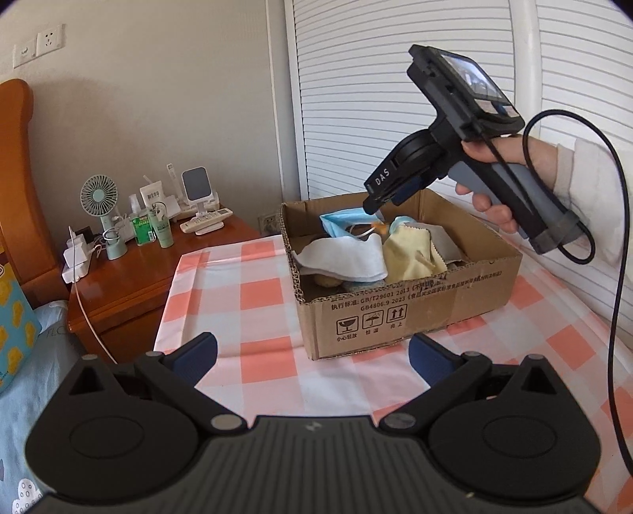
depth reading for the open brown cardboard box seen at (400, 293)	25.3 centimeters
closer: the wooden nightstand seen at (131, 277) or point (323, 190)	The wooden nightstand seen at (131, 277)
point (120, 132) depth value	66.4 centimeters
